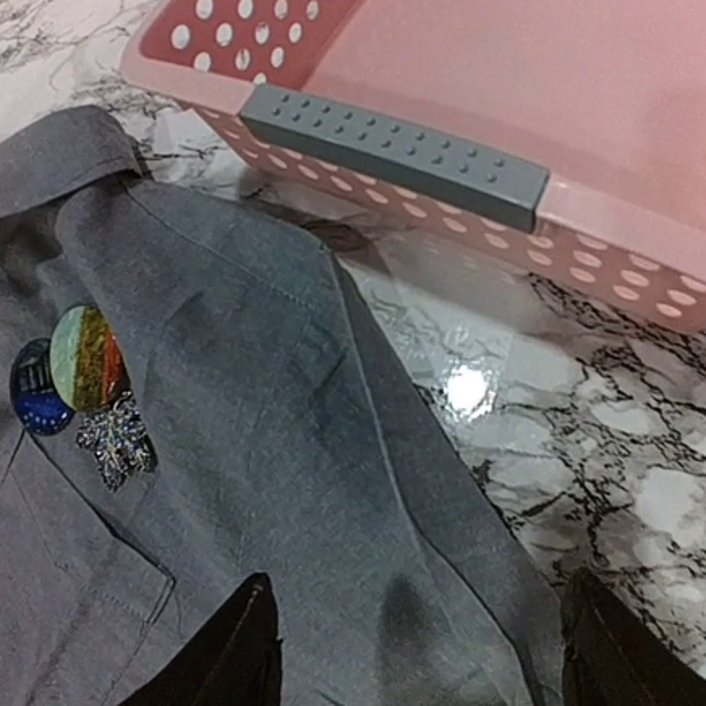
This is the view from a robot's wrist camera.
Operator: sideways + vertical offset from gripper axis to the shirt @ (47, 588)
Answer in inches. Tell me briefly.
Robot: You'd move 6.3 inches left and 3.9 inches down.
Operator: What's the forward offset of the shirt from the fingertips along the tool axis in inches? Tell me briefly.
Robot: About 2.2 inches along the axis.
